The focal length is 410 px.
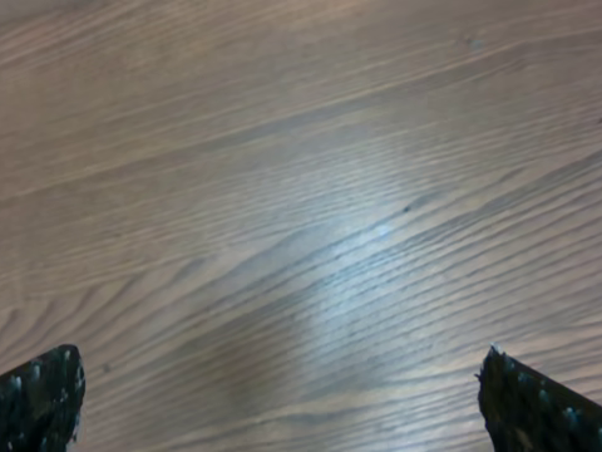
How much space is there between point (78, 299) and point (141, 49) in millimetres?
215

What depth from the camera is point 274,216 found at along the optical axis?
0.313 meters

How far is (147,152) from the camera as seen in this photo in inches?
12.84

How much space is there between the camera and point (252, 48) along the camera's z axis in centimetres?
34.5

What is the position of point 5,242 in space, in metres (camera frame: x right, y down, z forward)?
(-0.233, 0.013, 0.312)

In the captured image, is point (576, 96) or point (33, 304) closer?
point (33, 304)

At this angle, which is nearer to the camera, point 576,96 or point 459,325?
point 459,325

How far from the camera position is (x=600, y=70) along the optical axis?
33.5cm

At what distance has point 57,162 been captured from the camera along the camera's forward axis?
326 mm

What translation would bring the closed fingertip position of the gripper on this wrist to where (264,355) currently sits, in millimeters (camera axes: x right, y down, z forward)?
(-23, 59, 196)

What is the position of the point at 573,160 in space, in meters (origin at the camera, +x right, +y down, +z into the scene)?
(0.211, -0.051, 0.319)

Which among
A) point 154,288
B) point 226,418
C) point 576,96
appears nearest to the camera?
point 226,418

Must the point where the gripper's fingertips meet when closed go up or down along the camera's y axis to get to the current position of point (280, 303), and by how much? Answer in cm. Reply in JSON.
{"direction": "down", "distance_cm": 2.3}

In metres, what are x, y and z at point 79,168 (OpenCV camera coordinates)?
(-0.180, -0.046, 0.324)

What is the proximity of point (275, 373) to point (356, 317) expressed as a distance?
7.1 centimetres

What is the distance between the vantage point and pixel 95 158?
32.6 centimetres

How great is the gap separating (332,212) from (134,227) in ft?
0.505

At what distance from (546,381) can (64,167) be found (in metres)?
0.352

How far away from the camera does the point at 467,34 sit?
0.344 meters

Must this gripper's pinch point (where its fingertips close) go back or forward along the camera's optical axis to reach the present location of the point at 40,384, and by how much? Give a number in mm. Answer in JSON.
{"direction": "back", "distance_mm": 19}

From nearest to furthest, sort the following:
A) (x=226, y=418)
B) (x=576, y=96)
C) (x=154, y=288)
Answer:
(x=226, y=418) < (x=154, y=288) < (x=576, y=96)

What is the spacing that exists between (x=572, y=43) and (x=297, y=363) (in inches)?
13.38

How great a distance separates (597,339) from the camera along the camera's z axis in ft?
0.954

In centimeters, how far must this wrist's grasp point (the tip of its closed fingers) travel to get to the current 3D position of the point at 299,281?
20.7

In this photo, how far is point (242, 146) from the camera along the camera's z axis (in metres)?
0.326

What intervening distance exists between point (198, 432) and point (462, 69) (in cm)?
34.4
